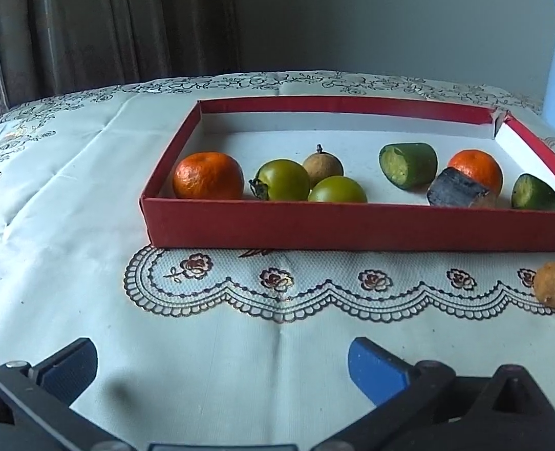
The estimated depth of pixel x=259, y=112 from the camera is 35.4 cm.
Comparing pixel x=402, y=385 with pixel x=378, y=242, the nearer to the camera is pixel x=402, y=385.
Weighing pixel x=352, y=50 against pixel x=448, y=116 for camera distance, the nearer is pixel x=448, y=116.
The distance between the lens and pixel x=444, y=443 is 5.8 cm.
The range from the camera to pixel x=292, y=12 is 110.5 cm.
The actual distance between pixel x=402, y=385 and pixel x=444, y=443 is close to 4.0 cm.
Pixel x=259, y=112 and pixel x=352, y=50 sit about 91.1 cm from each other.
